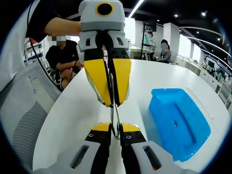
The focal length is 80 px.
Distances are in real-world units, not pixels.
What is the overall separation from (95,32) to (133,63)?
1.506ft

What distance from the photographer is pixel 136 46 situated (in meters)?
3.628

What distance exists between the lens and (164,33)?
2677 mm

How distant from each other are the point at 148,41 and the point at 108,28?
72.09 inches

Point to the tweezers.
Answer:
(112, 116)

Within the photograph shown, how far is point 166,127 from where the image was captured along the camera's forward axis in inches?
4.05

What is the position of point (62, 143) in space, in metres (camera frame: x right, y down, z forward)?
(-0.107, 0.110, 0.092)

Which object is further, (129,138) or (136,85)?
(136,85)

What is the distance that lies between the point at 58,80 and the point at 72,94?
748 mm

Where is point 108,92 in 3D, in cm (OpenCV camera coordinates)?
(-0.7, 0.3, 6.3)

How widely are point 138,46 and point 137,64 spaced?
3933 millimetres

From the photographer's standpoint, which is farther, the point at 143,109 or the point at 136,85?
the point at 136,85

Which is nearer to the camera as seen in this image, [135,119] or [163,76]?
[135,119]

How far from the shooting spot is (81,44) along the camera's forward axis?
0.271 ft

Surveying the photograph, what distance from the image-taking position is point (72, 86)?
0.855 feet

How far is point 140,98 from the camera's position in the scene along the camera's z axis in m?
0.214

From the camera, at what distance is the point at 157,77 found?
337mm

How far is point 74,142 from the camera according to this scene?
0.335ft
